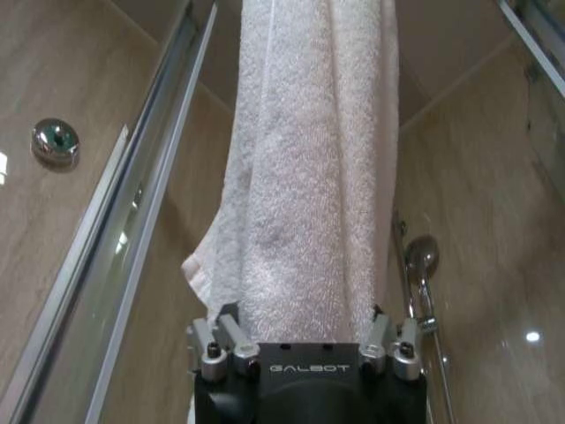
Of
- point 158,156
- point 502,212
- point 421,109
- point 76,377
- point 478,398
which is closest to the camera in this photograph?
point 76,377

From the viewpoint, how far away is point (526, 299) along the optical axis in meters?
0.718

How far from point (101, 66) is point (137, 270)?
0.794 m

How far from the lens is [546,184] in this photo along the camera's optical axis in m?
0.765

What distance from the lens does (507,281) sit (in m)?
0.760

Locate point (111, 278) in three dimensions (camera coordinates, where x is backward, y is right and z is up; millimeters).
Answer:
(-285, -173, -46)

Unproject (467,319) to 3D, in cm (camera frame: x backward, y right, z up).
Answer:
(-80.2, 50.9, -21.4)

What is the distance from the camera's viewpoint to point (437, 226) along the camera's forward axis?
959mm

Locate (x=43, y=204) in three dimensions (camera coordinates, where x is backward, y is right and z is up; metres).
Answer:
(-0.645, -0.544, 0.022)

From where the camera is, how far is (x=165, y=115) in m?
0.411

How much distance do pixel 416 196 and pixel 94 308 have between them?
1.035 m

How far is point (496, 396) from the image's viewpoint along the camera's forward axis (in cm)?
68.8

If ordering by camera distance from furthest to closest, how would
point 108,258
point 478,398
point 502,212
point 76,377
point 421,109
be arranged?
point 421,109 > point 502,212 > point 478,398 > point 108,258 > point 76,377

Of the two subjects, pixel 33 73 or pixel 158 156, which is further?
pixel 33 73

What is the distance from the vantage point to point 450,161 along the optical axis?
100.0 centimetres

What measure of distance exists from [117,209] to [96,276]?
0.228ft

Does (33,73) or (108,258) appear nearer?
(108,258)

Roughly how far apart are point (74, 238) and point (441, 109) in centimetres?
120.9

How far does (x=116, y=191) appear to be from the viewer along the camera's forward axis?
14.15 inches

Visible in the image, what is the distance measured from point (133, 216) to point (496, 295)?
87.6 centimetres

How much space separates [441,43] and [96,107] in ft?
3.599

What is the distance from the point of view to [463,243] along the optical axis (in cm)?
87.6

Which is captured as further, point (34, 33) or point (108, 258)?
point (34, 33)
